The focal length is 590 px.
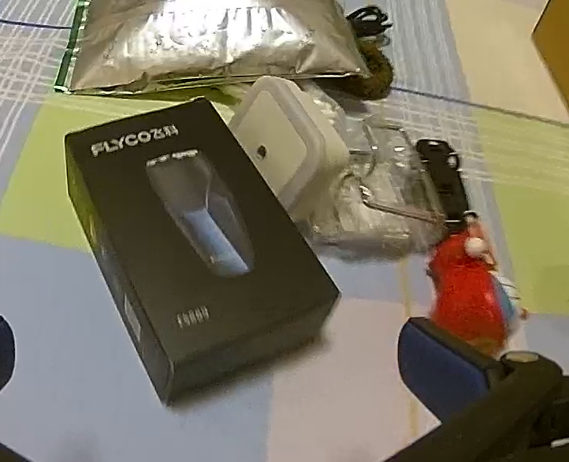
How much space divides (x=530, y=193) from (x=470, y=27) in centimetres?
18.7

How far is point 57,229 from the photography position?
0.282m

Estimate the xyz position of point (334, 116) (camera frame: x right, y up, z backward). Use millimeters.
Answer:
(30, 66, -337)

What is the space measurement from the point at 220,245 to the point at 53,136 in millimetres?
139

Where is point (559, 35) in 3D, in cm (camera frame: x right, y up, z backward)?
(24.8, 16.5, -45.9)

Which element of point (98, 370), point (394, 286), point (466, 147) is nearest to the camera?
point (98, 370)

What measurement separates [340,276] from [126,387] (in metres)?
0.124

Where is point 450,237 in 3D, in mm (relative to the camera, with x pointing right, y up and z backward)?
(91, -5, -314)

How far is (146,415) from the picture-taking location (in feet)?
0.791

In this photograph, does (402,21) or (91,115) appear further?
(402,21)

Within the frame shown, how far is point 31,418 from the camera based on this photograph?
0.741 ft

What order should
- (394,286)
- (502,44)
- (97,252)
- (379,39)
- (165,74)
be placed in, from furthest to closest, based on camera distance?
(502,44) → (379,39) → (165,74) → (394,286) → (97,252)

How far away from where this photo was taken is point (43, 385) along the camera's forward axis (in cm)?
23.5

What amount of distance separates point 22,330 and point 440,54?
1.220 feet

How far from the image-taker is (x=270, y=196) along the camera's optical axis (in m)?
0.269

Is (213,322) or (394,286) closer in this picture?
(213,322)

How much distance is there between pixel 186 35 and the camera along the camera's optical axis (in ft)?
1.106

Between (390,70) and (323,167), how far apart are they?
16.3 cm

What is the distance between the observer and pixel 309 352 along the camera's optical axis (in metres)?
0.278

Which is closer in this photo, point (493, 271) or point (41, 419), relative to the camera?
point (41, 419)

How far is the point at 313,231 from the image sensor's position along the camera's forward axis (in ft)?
0.980

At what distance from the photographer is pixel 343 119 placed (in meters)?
0.339

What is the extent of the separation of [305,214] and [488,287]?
0.317 feet
